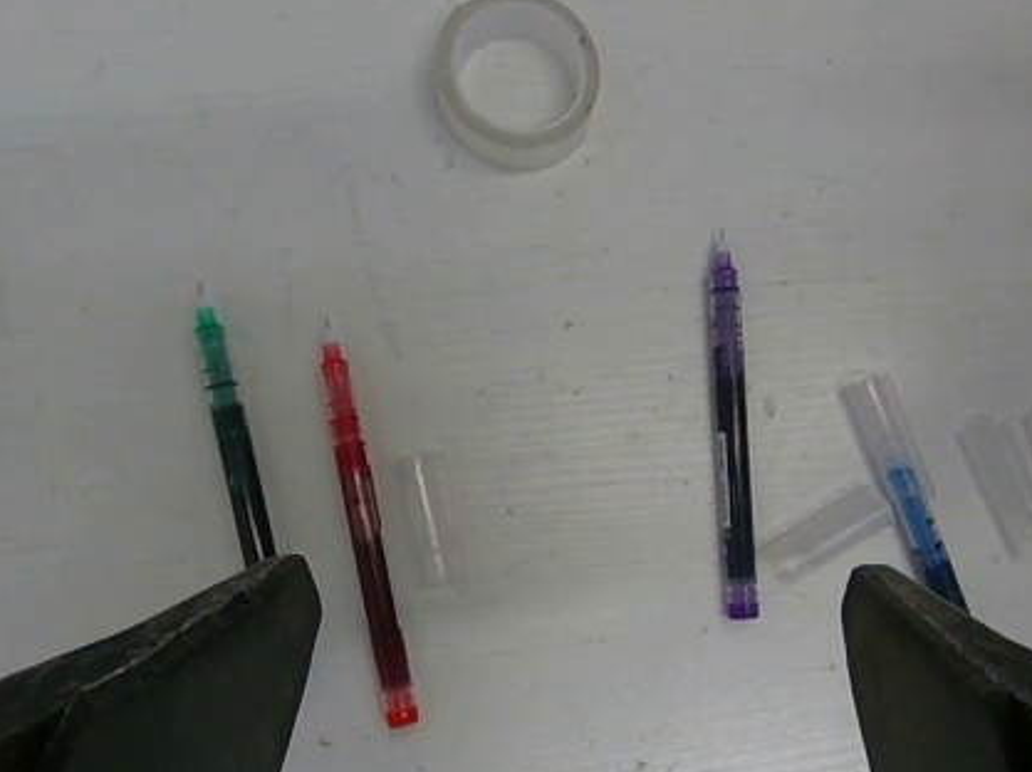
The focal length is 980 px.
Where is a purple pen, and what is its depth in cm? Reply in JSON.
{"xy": [731, 414], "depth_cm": 30.4}
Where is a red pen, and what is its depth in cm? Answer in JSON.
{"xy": [350, 454], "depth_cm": 28.8}
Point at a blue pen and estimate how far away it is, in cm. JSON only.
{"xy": [867, 397], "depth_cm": 31.5}
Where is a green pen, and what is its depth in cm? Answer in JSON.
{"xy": [236, 446], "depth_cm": 28.4}
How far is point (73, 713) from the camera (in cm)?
8.7
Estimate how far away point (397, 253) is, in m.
0.30
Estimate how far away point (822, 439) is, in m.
0.31
